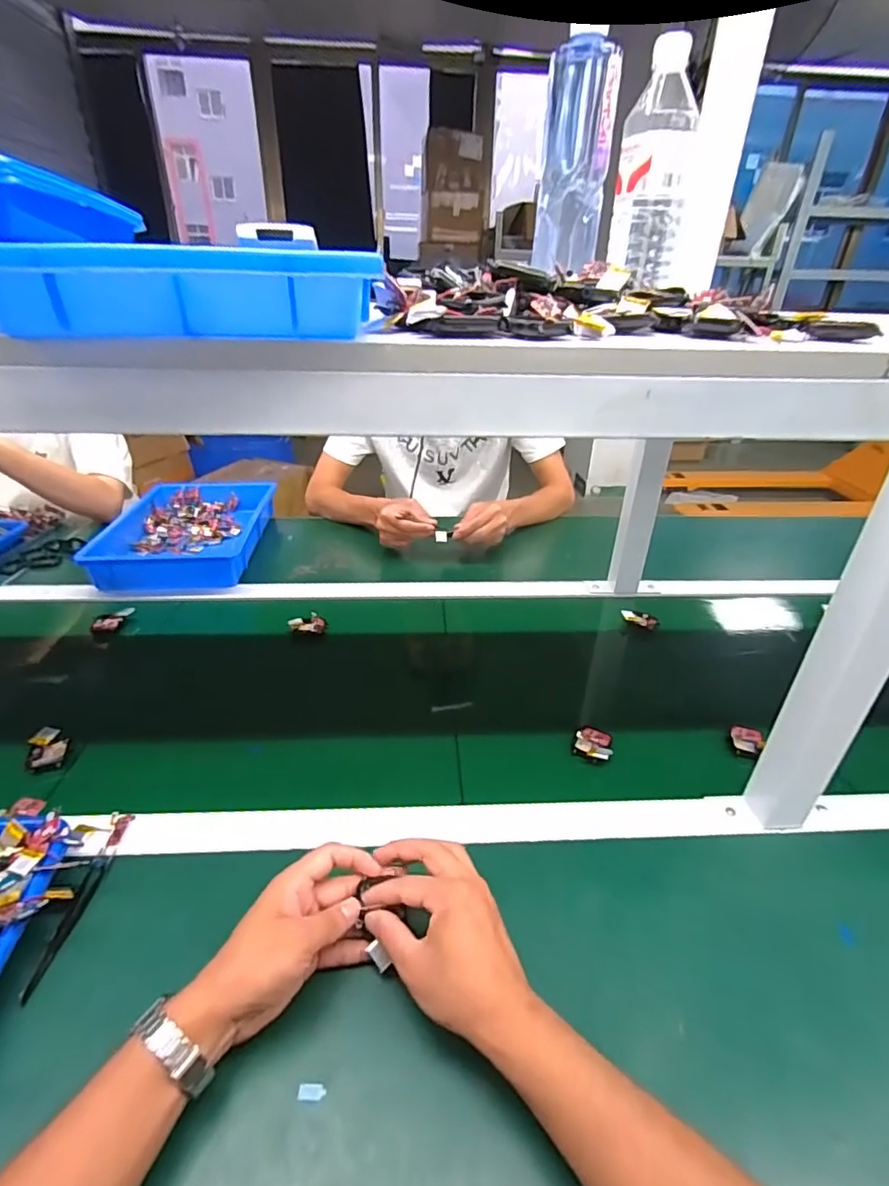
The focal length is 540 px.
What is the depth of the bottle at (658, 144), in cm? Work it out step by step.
Edges: (676, 30), (640, 286)
Actual size parallel to the image plane ≈ 25.6 cm
Size in pixels = sqrt((676 - 640)^2 + (286 - 30)^2) = 259 px
Distance = focal length * actual size / size in pixels = 540 * 25.6 / 259 = 53.4 cm
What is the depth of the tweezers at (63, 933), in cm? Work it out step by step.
Edges: (106, 856), (19, 1003)
Actual size parallel to the image plane ≈ 13.7 cm
Size in pixels = sqrt((106 - 19)^2 + (1003 - 856)^2) = 171 px
Distance = focal length * actual size / size in pixels = 540 * 13.7 / 171 = 43.3 cm
